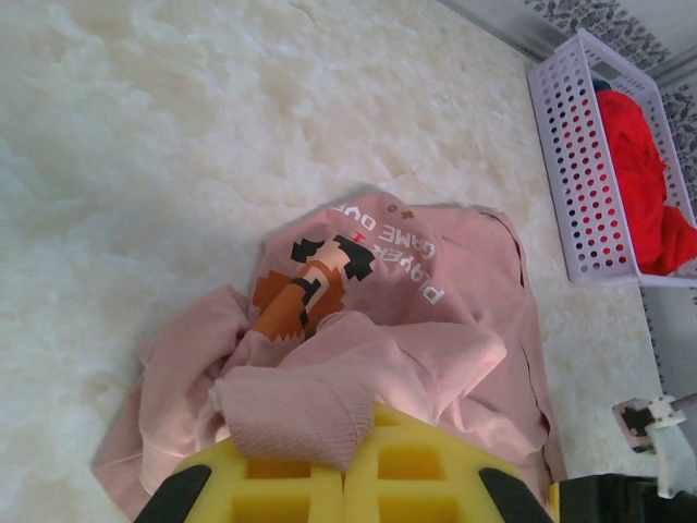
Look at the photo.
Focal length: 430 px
Estimate the true distance between the spot at pixel (551, 181) and the t-shirt at (294, 409). Use inches. A rough figure will do. Format: JSON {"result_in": 23}
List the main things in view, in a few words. Garment, basket, cloth, gripper jaws
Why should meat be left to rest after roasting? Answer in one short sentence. Resting helps the meat keep its juices when it is cut.
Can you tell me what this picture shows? A yellow gripper is over a crumpled pink garment with a printed design on a cream marbled surface, near a pale plastic basket holding red cloth.
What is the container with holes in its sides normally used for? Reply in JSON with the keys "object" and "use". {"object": "plastic basket", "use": "storing or carrying items such as laundry"}
how about the t-shirt at (294, 409), is it farther than 1 in from the camera
Format: JSON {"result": true}
